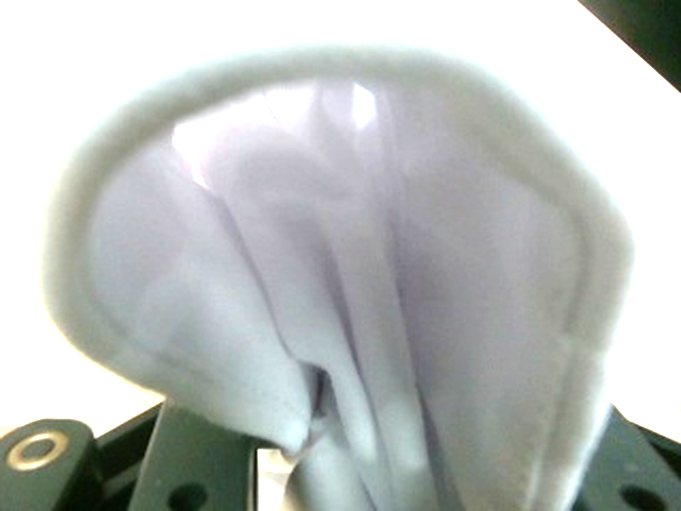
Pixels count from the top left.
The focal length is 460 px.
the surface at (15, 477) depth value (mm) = 50
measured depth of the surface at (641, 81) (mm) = 355
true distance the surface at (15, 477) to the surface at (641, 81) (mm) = 427
